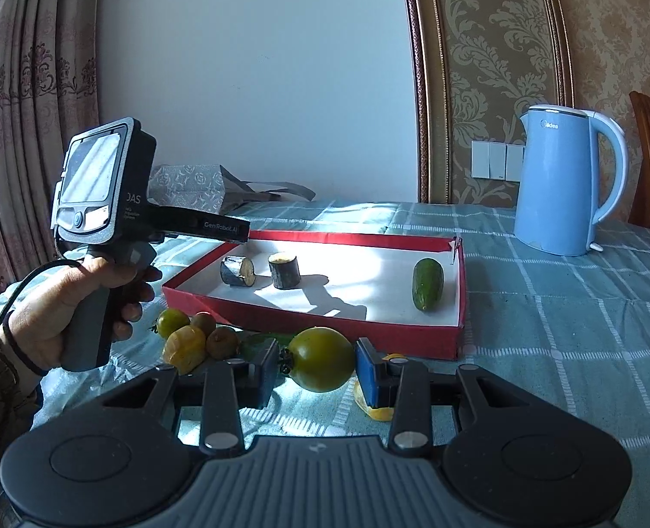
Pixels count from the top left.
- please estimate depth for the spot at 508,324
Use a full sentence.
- Seen from the camera, the spot at 508,324 lies at a depth of 10.9 inches.
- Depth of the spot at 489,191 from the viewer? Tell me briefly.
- The scene depth at the spot at 489,191 is 27.3 inches.
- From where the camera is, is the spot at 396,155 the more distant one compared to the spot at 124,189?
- Yes
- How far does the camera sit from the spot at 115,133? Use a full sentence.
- The spot at 115,133 appears at a camera distance of 6.4 inches.
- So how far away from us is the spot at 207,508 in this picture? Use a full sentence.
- In this image, the depth of the spot at 207,508 is roughly 1.5 inches.
